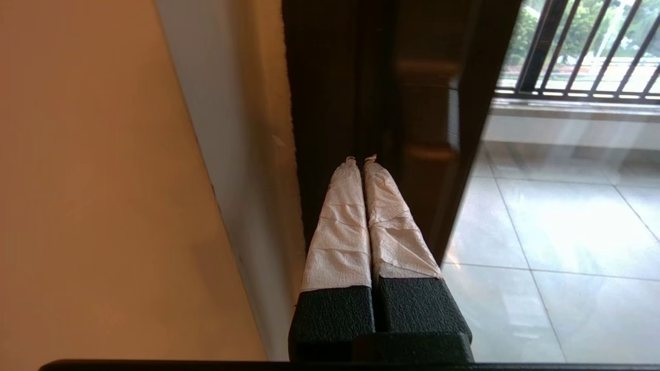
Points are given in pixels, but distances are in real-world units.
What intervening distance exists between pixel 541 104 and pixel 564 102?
134mm

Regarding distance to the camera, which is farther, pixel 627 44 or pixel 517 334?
pixel 627 44

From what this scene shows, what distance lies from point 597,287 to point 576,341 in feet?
0.939

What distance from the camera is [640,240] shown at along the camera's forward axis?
1444 millimetres

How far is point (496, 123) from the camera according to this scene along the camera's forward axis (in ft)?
5.996

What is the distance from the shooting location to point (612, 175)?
5.783 ft

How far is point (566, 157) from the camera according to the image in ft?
6.114

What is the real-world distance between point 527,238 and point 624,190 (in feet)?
2.256

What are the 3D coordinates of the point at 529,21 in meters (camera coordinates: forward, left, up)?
(1.617, -0.974, 0.823)

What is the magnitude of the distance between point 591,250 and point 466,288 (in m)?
0.608

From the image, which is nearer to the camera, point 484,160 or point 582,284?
point 582,284

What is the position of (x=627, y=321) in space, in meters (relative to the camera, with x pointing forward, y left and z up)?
(1.180, -1.059, -0.471)

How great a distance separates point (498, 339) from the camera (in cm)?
115.2

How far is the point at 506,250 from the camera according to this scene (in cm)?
142.9

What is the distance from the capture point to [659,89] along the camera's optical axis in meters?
1.711

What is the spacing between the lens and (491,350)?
3.688 feet

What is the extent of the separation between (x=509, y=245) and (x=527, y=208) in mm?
277

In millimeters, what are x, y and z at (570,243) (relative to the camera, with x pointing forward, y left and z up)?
(1445, -1045, -236)

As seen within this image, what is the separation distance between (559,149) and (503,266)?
3.093 feet

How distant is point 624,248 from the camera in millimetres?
1419

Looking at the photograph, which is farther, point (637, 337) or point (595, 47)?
point (595, 47)
